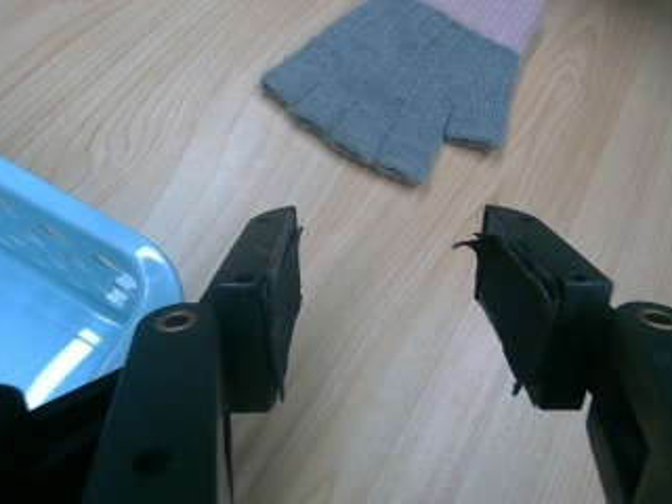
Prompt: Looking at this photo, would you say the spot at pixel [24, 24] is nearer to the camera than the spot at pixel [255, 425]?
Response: No.

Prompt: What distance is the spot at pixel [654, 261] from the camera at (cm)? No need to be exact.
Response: Close to 21 centimetres.

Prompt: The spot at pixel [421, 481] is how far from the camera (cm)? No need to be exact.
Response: Maybe 16 centimetres.

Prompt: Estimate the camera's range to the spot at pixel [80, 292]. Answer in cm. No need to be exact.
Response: Roughly 17 centimetres.

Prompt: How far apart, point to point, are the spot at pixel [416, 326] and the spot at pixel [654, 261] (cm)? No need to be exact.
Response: Somewhere around 13 centimetres.

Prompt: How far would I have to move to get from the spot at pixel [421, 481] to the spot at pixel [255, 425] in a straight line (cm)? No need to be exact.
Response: Just about 6 centimetres.

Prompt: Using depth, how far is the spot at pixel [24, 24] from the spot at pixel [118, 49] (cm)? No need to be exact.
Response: 4 centimetres or so.

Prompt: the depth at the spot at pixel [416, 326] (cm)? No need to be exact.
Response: 18 centimetres, roughly.

